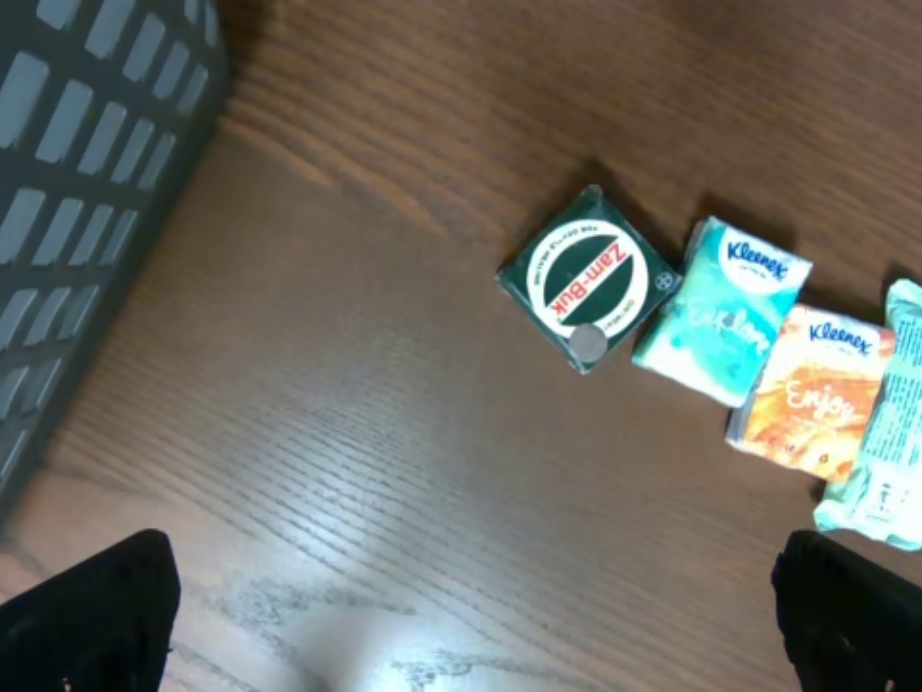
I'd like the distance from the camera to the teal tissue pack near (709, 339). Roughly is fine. 0.28 metres
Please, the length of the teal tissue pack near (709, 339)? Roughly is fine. 0.07 metres
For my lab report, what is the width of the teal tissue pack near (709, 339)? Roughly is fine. 0.05 metres
